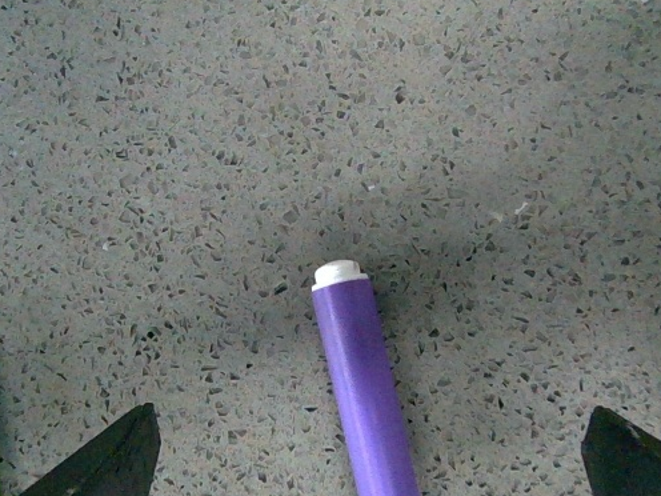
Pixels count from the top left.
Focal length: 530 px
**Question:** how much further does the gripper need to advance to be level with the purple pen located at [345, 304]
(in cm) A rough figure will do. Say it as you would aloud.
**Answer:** four centimetres

